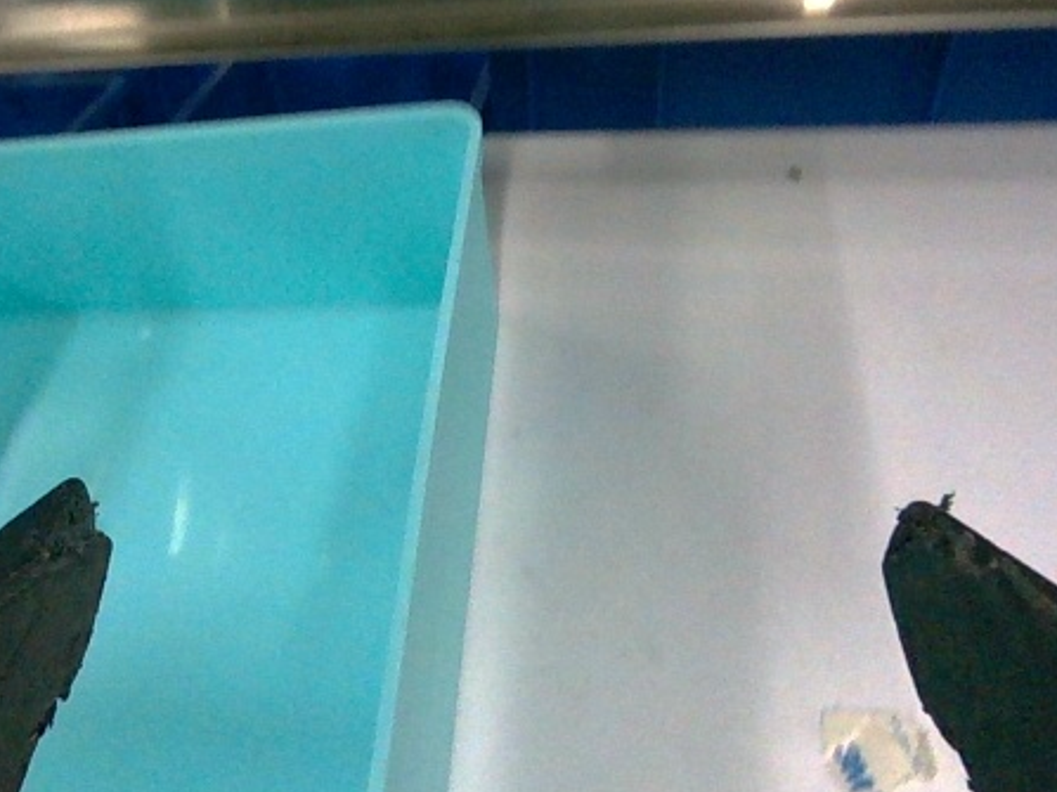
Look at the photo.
the small torn sticker scrap grip opening (mm): 27
camera depth of the small torn sticker scrap (mm): 269
